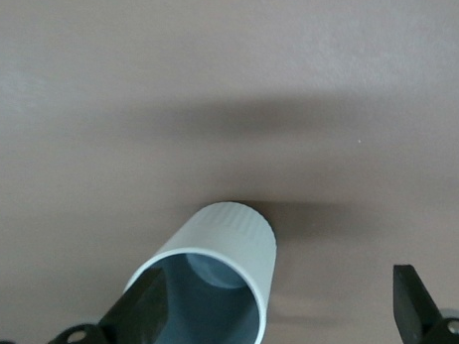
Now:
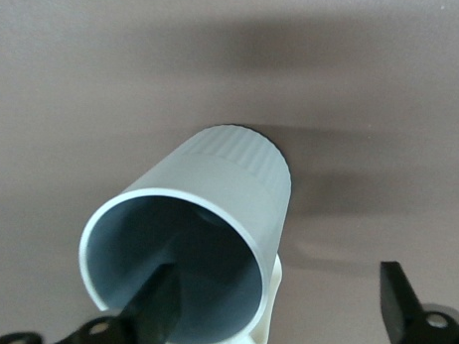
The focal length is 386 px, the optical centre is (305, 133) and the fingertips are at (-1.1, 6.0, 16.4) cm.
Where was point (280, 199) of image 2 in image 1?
[269, 258]
